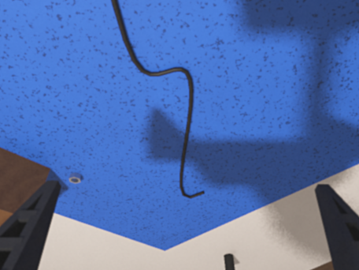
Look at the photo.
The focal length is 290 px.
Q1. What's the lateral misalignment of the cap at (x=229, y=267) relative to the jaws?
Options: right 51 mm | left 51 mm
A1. right 51 mm

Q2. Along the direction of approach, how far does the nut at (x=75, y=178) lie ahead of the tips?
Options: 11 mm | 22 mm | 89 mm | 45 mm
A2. 89 mm

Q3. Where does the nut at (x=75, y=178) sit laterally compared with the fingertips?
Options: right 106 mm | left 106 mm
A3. left 106 mm

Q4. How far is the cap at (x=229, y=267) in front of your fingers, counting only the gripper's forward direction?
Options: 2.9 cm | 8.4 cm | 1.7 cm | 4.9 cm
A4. 8.4 cm

